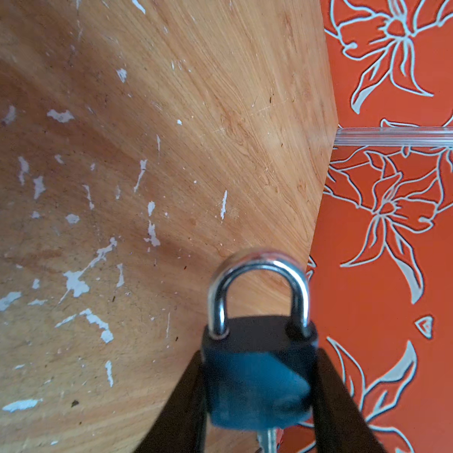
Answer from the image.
**Question:** How far into the scene is the padlock, counting from the camera? (Unit: inches)
**Answer:** It's about 3.0 inches away.

**Question:** Does the width of the padlock exceed 0.88 inches? (Y/N)
**Answer:** Y

**Question:** longest dimension the padlock
(Unit: inches)
**Answer:** About 2.1 inches, I think.

